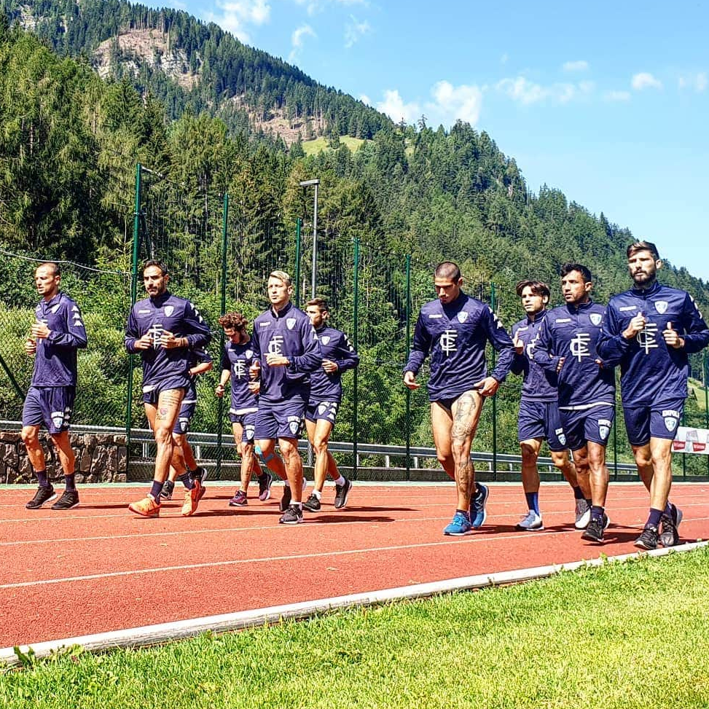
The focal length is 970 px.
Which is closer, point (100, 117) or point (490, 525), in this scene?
point (490, 525)

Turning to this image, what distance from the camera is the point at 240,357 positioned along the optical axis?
12.7 metres

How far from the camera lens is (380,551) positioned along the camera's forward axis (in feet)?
24.7

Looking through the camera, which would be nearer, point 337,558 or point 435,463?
point 337,558

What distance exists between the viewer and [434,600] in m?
5.05

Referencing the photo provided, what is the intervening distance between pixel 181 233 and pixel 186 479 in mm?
8396

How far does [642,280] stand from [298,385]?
134 inches

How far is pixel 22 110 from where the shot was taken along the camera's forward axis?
4875 centimetres

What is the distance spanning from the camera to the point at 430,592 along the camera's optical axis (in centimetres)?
525

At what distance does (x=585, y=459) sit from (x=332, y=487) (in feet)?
23.7

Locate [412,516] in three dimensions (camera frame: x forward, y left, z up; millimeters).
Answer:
(11373, -683, -1904)

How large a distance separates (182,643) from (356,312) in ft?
59.4

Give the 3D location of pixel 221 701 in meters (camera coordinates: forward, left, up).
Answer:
(3.29, 0.45, -1.17)

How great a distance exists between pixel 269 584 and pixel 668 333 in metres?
3.94

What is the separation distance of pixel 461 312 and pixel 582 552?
7.93 feet

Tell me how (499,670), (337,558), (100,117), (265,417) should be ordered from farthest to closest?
(100,117) → (265,417) → (337,558) → (499,670)

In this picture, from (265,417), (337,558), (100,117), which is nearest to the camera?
(337,558)

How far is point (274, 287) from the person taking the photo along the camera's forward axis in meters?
9.54

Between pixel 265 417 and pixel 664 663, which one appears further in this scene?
pixel 265 417

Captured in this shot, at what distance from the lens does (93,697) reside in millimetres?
3315

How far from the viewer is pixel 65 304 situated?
1002cm

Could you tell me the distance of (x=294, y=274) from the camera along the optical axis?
68.2 feet

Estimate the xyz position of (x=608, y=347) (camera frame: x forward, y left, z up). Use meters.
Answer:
(8.23, -2.16, 0.06)
